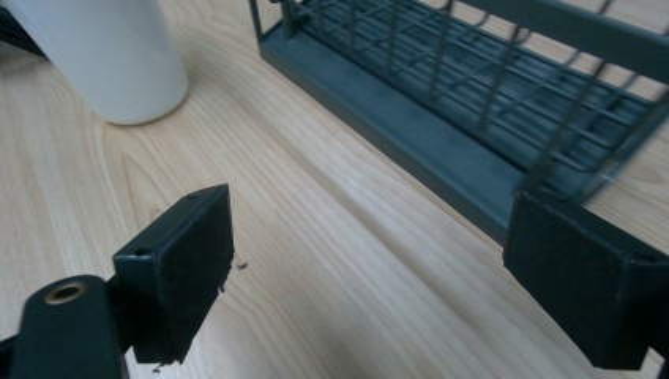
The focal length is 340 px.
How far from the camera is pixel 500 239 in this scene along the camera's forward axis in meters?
0.162

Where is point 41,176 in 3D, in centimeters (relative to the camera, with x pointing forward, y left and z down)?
(20.2, 17.3, -0.8)

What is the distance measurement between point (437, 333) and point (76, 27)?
223 mm

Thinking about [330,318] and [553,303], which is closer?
[553,303]

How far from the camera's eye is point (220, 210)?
8.5 cm

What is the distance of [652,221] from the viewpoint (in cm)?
16.9

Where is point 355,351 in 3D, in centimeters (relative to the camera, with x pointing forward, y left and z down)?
(14.0, -0.9, 6.6)

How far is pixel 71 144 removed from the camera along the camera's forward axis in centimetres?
21.7

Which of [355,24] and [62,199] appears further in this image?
[355,24]

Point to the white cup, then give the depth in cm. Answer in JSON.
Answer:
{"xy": [101, 54], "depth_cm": 18.3}

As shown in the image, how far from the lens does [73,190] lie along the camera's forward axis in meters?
0.195

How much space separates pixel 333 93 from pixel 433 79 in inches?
2.44

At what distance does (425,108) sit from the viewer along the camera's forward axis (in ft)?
0.635

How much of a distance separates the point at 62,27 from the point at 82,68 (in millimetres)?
24

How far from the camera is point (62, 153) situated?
8.37 inches

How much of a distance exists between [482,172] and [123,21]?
0.200 meters

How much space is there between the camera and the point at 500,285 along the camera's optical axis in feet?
0.503

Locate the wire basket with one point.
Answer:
(474, 101)

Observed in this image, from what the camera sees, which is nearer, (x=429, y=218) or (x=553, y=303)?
(x=553, y=303)
